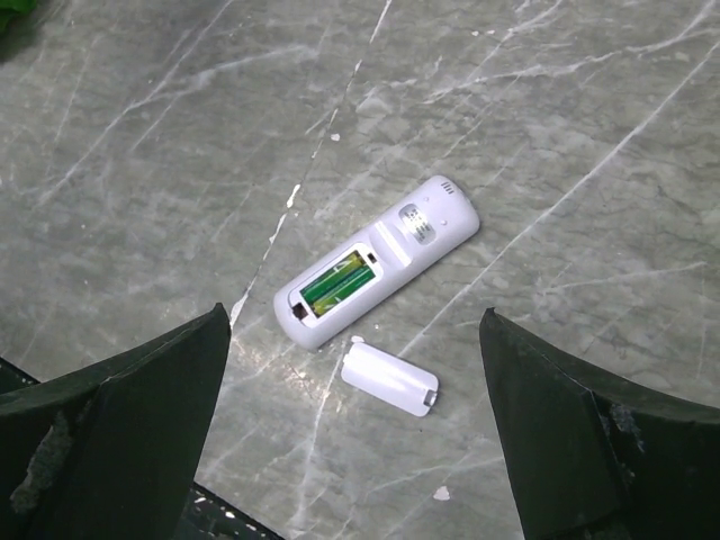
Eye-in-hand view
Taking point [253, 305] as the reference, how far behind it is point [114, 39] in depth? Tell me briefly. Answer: From the viewpoint, point [114, 39] is farther than point [253, 305] by approximately 0.056 m.
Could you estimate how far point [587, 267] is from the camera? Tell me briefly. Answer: In this image, the depth of point [587, 267] is roughly 0.272 m.
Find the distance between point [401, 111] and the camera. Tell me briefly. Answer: Point [401, 111] lies at roughly 0.309 m from the camera.
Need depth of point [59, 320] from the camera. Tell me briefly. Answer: From where the picture was taken, point [59, 320] is about 0.333 m away.
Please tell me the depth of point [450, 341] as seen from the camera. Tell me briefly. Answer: Measured from the camera, point [450, 341] is 0.279 m away.
